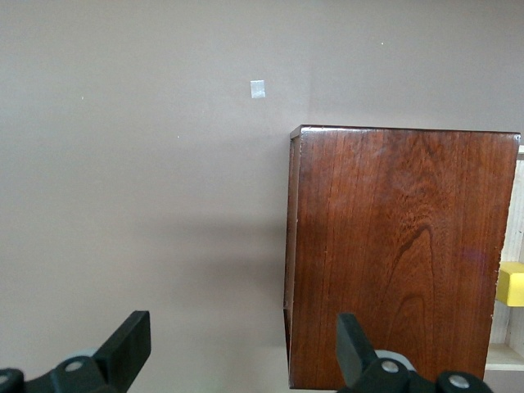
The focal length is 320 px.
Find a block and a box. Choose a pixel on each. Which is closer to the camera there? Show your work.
Block: at (511, 284), depth ≈ 43.5 cm
Box: at (402, 246), depth ≈ 38.6 cm
Compare the depths: 38.6 < 43.5
Closer: box
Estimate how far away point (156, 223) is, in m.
0.60
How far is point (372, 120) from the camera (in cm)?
56.7
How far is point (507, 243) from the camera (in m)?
0.48
